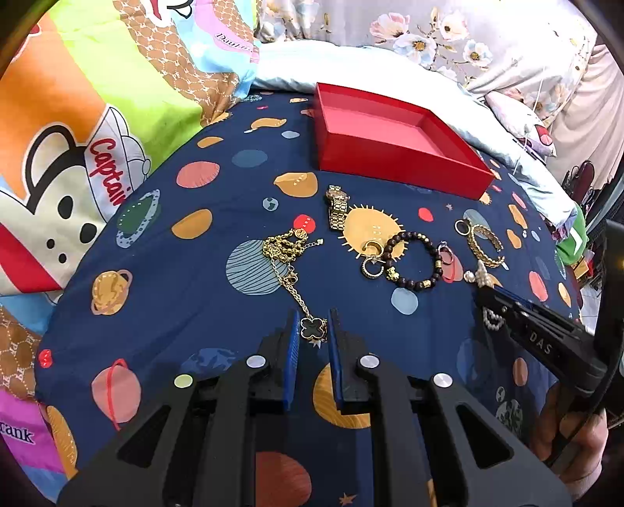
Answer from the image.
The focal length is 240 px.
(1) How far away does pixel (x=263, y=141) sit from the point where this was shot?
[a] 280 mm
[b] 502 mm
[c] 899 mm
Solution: a
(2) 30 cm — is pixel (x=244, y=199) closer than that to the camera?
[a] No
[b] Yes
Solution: b
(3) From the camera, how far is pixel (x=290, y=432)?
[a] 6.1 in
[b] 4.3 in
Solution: b
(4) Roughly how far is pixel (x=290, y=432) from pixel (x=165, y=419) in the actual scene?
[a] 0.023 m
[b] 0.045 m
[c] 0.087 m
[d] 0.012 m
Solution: c
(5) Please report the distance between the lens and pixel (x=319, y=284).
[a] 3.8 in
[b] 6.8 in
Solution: b
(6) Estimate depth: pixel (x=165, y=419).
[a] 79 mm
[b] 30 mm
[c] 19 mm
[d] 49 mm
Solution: d
